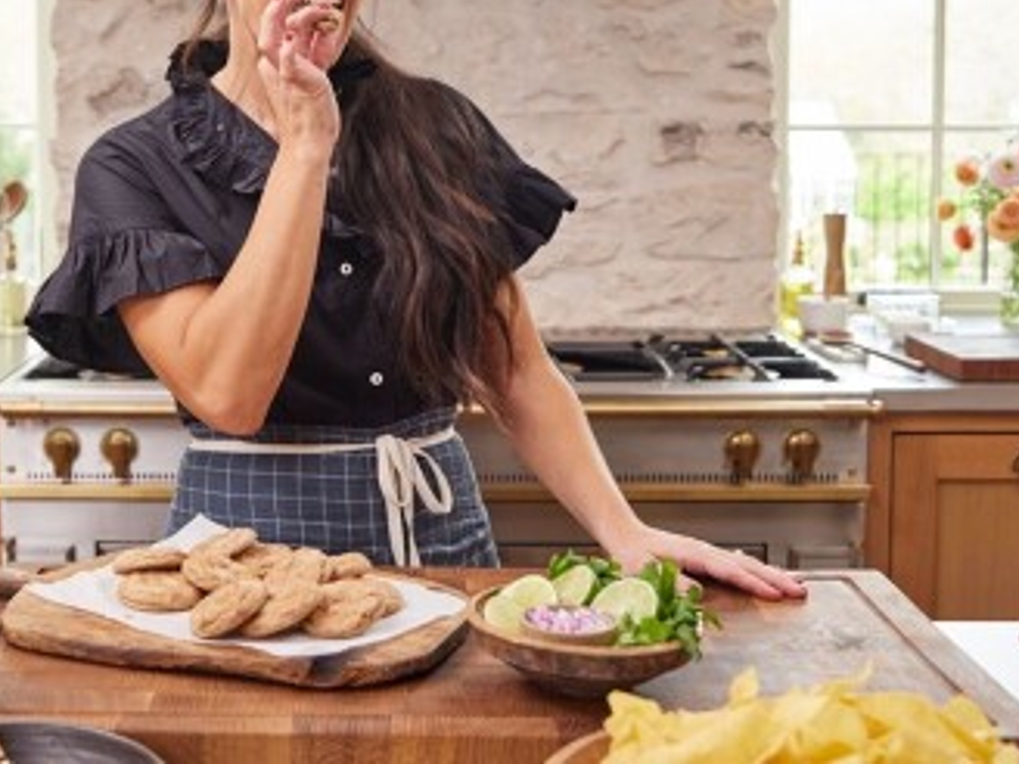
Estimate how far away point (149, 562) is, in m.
1.307
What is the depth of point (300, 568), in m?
1.250
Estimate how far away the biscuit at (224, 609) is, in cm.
118.7
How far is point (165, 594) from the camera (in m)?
1.242
